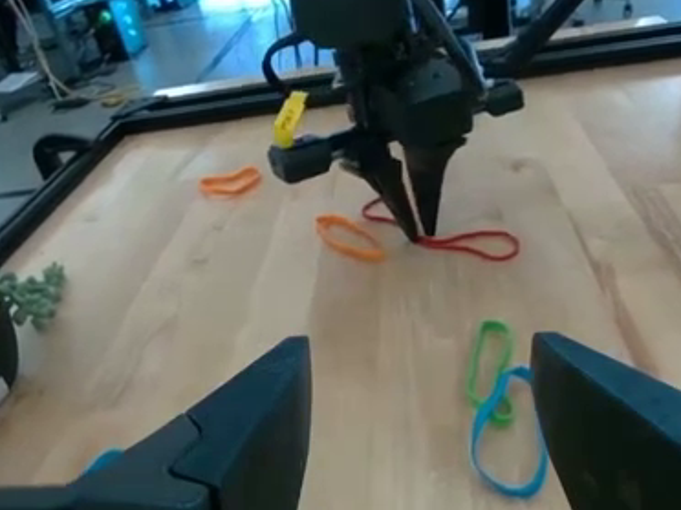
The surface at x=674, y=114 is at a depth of 53.7 centimetres.
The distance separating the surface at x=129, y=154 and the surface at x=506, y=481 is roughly 58.1 centimetres.
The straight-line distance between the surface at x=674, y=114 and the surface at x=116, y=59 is 456.5 centimetres.
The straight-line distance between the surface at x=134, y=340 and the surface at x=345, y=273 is 15.0 centimetres.
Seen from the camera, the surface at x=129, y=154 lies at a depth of 69.8 centimetres.
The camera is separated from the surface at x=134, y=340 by 40.4 centimetres.
